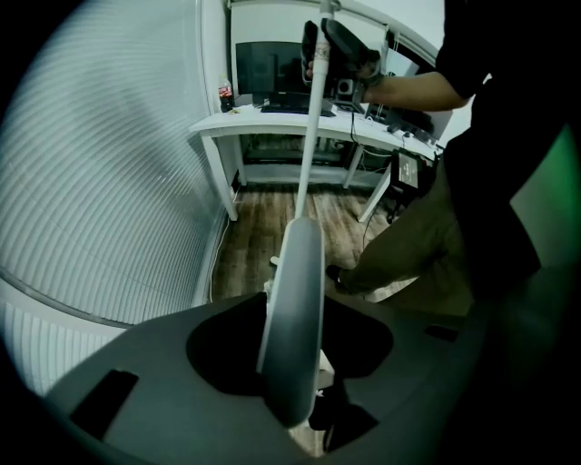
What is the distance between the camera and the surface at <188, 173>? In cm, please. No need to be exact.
That's 59cm.
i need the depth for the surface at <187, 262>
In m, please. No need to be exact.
0.63m, roughly.
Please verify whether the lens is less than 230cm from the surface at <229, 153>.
yes
